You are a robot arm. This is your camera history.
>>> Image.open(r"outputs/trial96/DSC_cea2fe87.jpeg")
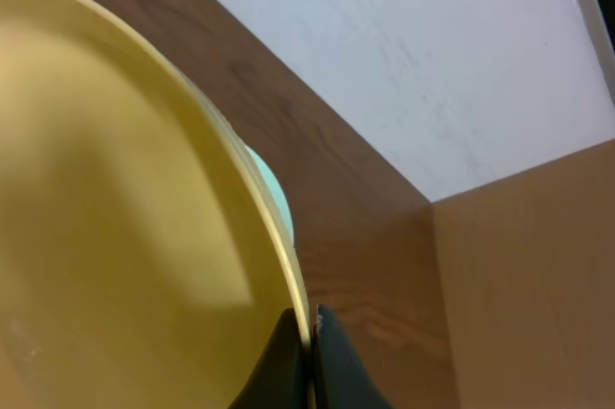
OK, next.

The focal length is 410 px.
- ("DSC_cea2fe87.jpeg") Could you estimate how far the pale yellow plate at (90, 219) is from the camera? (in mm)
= 114
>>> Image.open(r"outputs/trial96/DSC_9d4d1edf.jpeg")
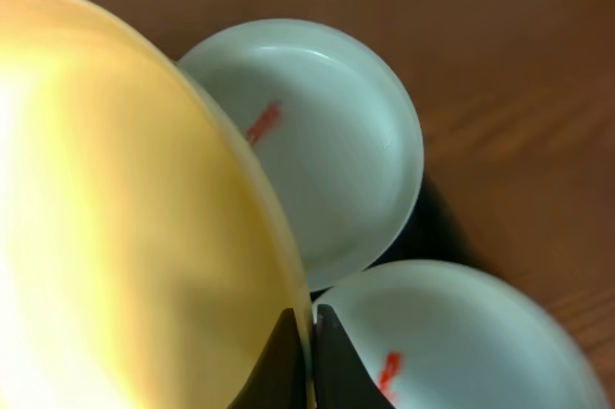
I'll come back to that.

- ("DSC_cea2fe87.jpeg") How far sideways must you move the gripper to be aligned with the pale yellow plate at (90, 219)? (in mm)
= 58 to the left
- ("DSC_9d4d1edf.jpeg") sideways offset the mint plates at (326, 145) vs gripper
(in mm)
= 20 to the right
